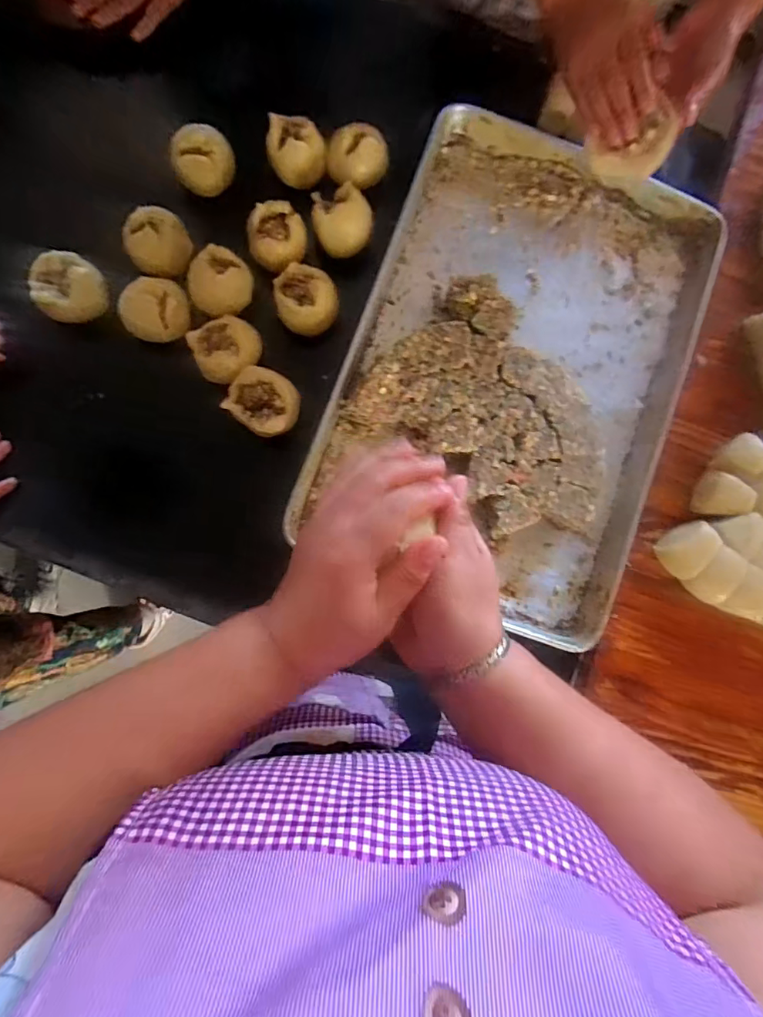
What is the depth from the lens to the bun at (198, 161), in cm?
62.4
